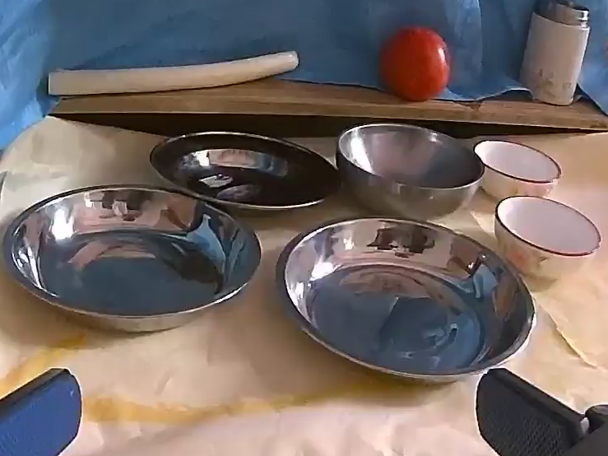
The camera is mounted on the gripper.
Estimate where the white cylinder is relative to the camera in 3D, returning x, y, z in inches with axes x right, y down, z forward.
(11.7, -7.7, 23.4)
